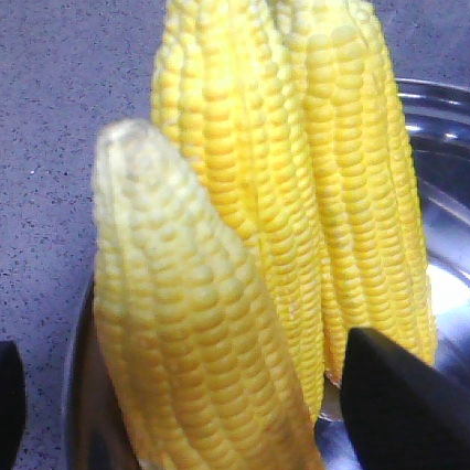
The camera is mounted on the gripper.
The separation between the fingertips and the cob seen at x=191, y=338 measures 0.8 centimetres.
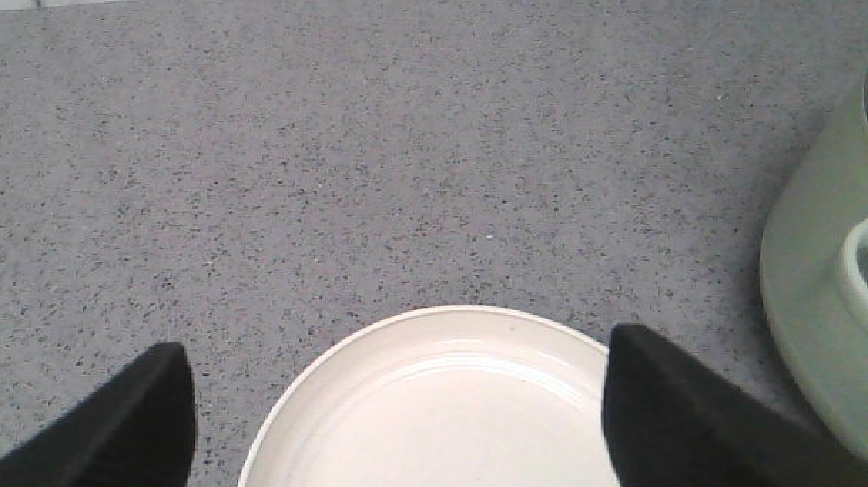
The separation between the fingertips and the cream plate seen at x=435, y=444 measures 21.4 centimetres.
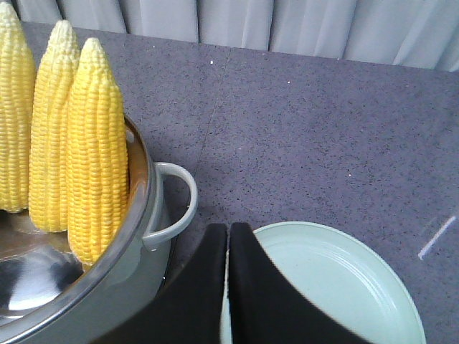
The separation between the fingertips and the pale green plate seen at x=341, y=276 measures 28.0 centimetres.
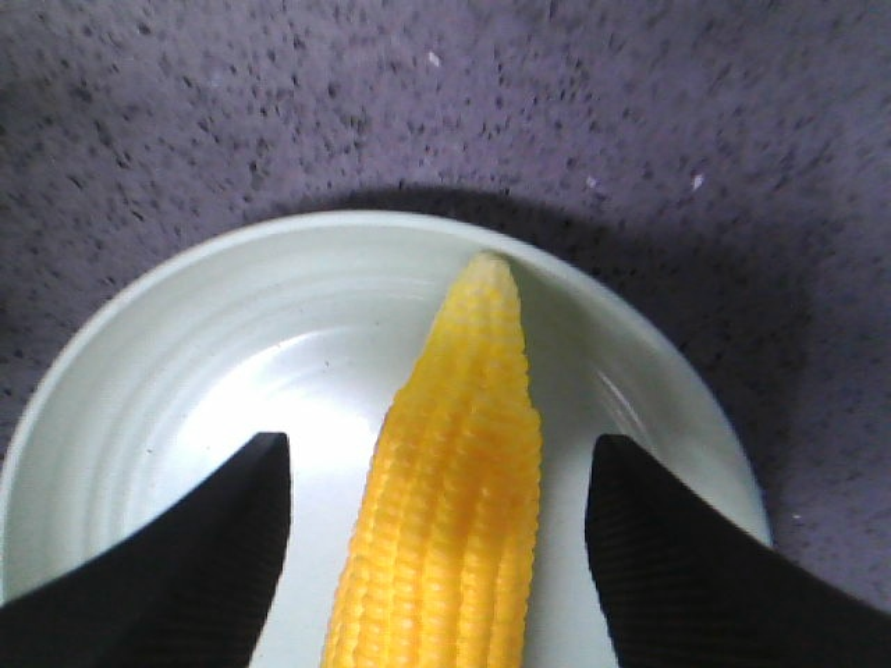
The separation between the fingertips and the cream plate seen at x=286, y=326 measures 7.8 centimetres.
